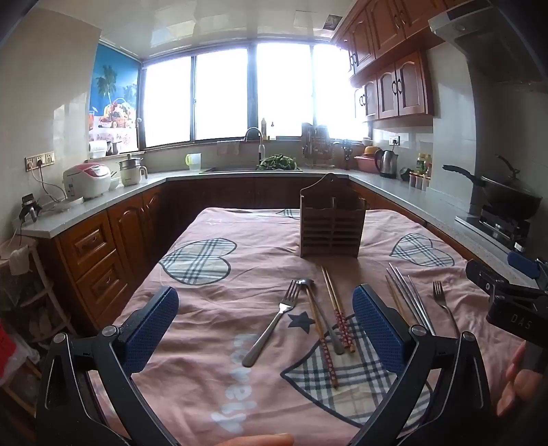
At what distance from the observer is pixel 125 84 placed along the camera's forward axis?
5.041ft

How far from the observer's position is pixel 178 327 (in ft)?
0.890

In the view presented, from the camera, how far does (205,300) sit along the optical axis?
33.2 cm

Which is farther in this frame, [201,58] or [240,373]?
[201,58]

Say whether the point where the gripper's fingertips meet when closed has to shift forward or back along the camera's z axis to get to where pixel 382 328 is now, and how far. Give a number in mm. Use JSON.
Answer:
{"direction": "back", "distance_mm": 59}

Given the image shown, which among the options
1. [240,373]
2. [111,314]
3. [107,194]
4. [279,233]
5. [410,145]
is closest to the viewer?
[240,373]

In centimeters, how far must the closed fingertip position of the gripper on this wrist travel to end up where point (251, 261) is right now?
32.6

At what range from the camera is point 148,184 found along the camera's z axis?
1.288 metres

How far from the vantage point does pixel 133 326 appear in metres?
0.068

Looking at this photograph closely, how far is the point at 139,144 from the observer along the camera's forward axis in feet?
6.818

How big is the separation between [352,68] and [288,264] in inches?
74.07

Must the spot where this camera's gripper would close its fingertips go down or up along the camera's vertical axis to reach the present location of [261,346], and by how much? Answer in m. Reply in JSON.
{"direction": "down", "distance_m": 0.127}

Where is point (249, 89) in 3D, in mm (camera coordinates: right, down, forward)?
(-151, -1445, 1915)

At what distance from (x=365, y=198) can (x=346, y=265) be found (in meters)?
0.924

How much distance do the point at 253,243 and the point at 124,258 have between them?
0.943 metres

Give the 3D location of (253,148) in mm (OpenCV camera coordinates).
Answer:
(-94, -732, 1939)

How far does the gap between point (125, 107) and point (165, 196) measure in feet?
4.173

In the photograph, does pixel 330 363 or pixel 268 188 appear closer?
pixel 330 363

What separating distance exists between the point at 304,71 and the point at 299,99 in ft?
1.173

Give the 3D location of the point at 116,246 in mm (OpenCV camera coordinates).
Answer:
(-817, 119, 963)

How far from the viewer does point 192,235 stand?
1.898ft

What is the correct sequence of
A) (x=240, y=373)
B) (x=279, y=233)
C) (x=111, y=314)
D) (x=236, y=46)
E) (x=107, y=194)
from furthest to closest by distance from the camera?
(x=236, y=46), (x=107, y=194), (x=111, y=314), (x=279, y=233), (x=240, y=373)

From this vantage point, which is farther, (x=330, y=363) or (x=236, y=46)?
(x=236, y=46)

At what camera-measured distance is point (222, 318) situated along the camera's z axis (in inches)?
11.48

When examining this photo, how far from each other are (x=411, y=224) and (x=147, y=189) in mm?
1494

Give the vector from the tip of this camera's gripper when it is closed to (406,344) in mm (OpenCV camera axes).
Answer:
(52, 8, -76)

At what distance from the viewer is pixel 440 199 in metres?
0.810
